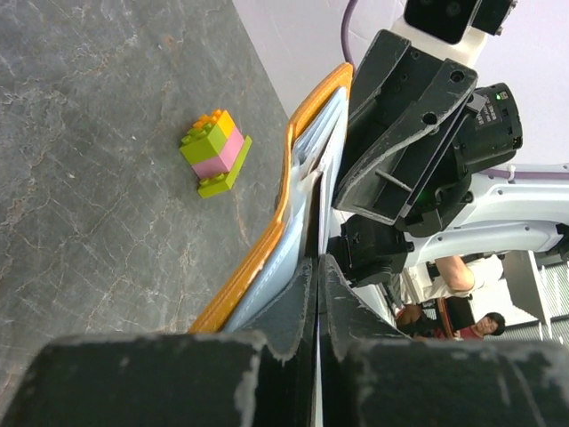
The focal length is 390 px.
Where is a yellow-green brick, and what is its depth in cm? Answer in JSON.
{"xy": [203, 142], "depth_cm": 34.5}
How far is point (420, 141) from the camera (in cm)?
23.1
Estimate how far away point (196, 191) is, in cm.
35.7
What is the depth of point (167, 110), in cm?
35.0
